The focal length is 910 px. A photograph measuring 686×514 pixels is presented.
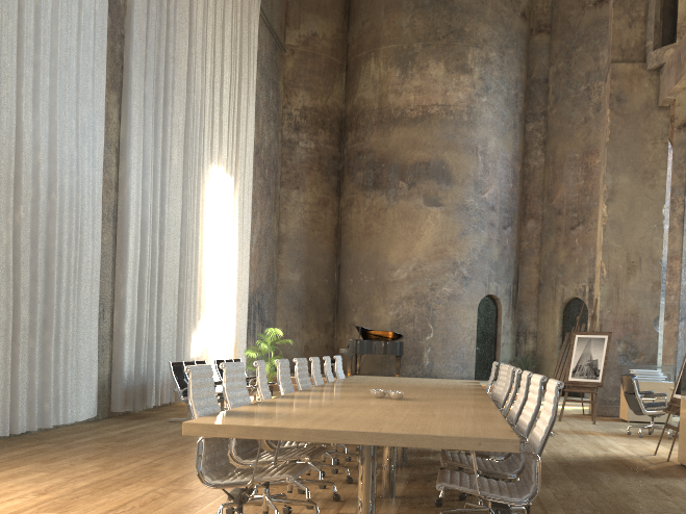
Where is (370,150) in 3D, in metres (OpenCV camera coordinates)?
(0.72, -2.79, 24.91)

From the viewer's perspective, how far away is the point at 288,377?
7.72 meters

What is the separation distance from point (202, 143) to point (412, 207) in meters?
8.72

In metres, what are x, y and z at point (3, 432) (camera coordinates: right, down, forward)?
(-3.53, 1.81, 9.33)

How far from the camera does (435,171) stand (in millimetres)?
24097

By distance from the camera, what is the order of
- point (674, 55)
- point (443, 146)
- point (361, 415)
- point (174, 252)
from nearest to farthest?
point (361, 415) → point (174, 252) → point (674, 55) → point (443, 146)

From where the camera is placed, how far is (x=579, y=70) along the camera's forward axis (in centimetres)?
2469

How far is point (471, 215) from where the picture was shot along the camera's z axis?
24125 millimetres

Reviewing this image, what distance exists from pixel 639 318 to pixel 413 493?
1093 centimetres

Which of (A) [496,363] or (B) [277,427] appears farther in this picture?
(A) [496,363]

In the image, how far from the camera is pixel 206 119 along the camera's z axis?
1688cm

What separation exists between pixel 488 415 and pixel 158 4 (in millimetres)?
10687

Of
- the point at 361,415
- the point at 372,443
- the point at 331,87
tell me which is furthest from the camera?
the point at 331,87

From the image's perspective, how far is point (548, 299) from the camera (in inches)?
977

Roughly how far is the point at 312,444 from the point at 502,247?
61.9 ft

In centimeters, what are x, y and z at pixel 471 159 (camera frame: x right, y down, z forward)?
(331, -248, 2424)

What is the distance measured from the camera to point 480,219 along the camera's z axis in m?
24.2

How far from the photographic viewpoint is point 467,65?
24.4 metres

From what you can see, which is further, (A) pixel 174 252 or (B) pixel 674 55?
(B) pixel 674 55

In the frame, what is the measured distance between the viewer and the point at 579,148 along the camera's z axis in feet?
80.1

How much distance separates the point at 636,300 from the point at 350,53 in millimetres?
12373

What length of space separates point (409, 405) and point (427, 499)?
3.34 feet
